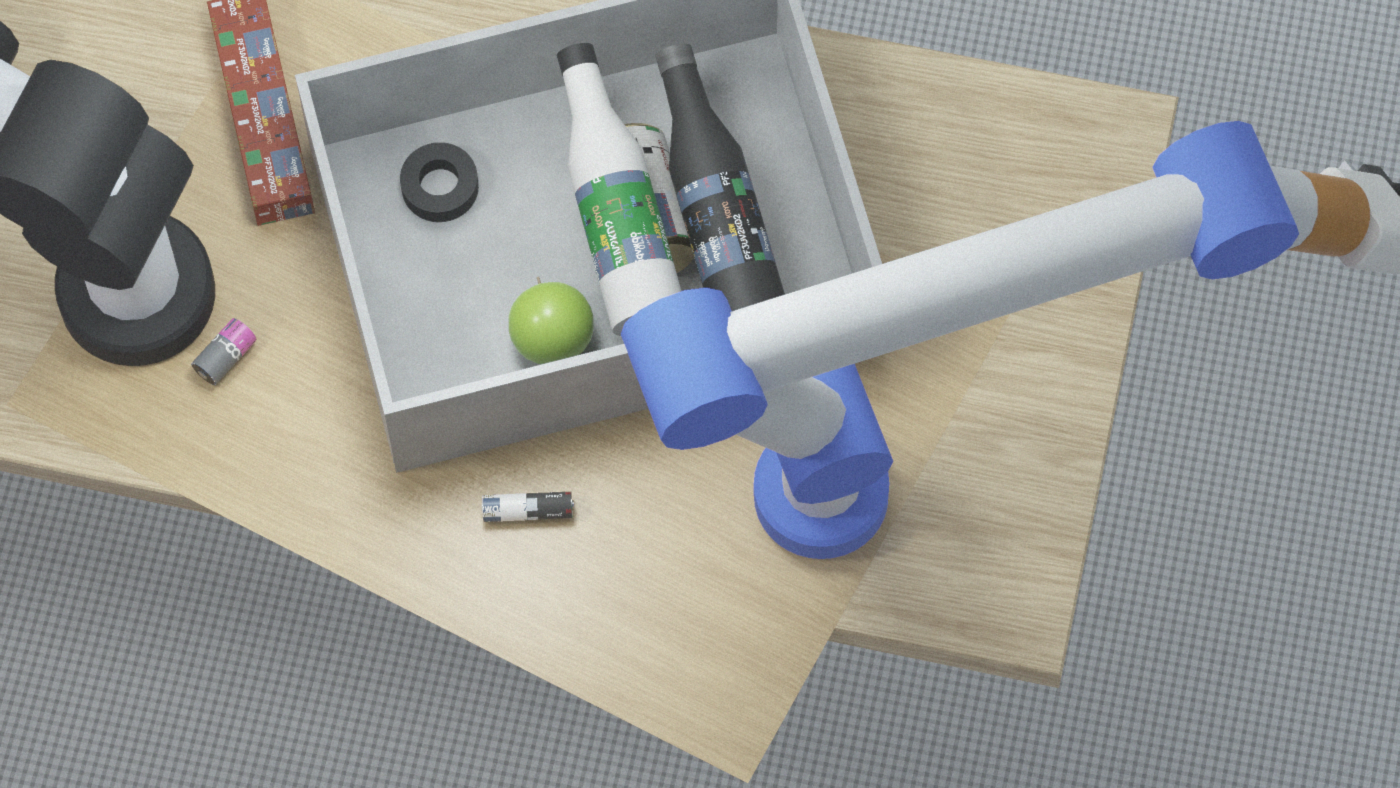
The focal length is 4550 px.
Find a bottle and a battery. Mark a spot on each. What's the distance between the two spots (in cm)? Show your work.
Bottle: at (715, 190), depth ≈ 355.6 cm
Battery: at (527, 506), depth ≈ 354.5 cm
Gap in the image plane ≈ 28.7 cm
Depth gap = 355.6 - 354.5 = 1.1 cm
Distance = √(gap in the image plane² + depth gap²) = √(28.7² + 1.1²) = 28.7 cm
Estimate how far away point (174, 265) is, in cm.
358.5
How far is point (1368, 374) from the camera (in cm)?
437.0
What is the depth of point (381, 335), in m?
3.622
